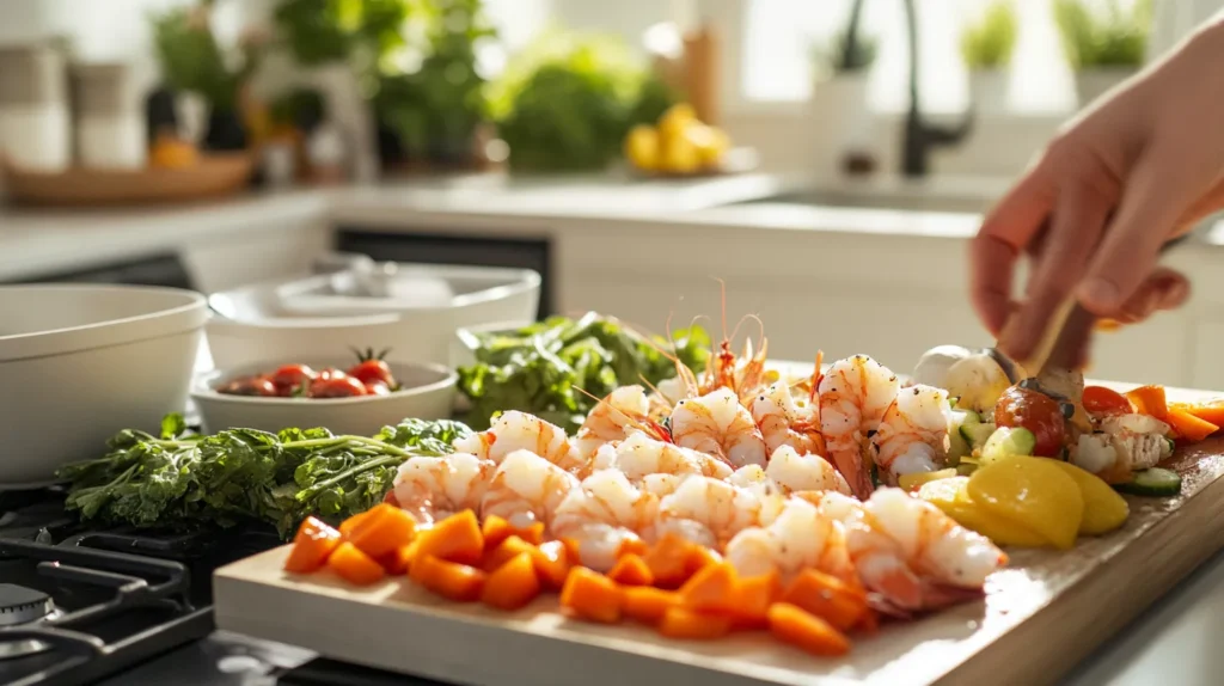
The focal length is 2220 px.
Who's closer to the camera, the small white bowl at pixel (330, 411) or the white canister at pixel (108, 117)? Use a full sentence. -> Between the white canister at pixel (108, 117) and the small white bowl at pixel (330, 411), the nearer to the camera turns out to be the small white bowl.
So how far away from us is the yellow lemon on counter at pixel (977, 514) in this picture? A rough figure will do. Use a full sentence. -> Judging by eye, the yellow lemon on counter at pixel (977, 514) is 1.2 m from the camera.
How far does the camera sit from the white bowl at pixel (363, 317)? A rough figure will do. Use a full sentence. -> Relative to the camera, the white bowl at pixel (363, 317) sits at a depth of 1.6 m.
Report the depth value at the leafy green at pixel (248, 473). A rough figure will do. Use a full sentence. -> The distance from the camera to the leafy green at pixel (248, 473) comes out to 1.2 m.
closer one? the raw shrimp at pixel (916, 551) / the spot at (503, 230)
Use a full sentence. -> In the depth comparison of the raw shrimp at pixel (916, 551) and the spot at (503, 230), the closer one is the raw shrimp at pixel (916, 551).
